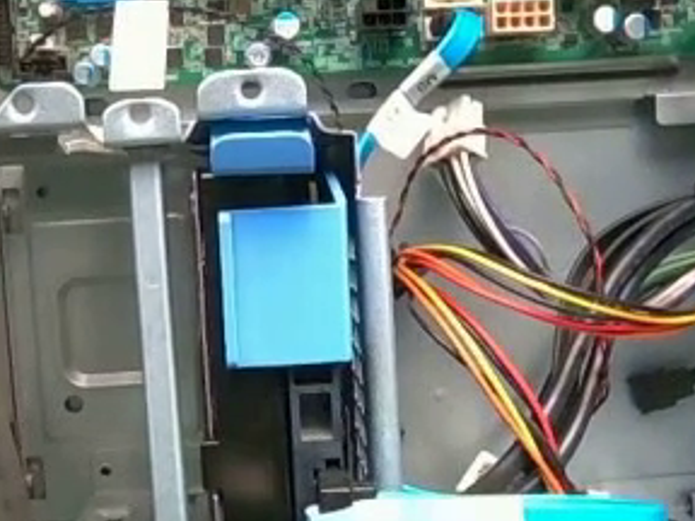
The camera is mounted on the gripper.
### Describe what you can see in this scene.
This is the inside of an open computer case, with part of a green circuit board along the top. Blue plastic parts sit between metal bars near the middle, and bundles of red, yellow, orange and black wires run across the right side. A bright blue object shows at the bottom edge.

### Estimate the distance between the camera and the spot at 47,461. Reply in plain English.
I'd estimate 30.8 centimeters.

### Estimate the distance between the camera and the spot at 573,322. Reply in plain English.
It's roughly 25.4 centimeters from the lens.

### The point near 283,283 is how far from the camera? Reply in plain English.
It's about 15.5 centimeters away.

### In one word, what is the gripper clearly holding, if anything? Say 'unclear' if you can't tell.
Unclear

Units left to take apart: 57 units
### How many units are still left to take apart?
57 units

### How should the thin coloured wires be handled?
Move them aside gently without pulling on them, so they don't come loose from their connectors.

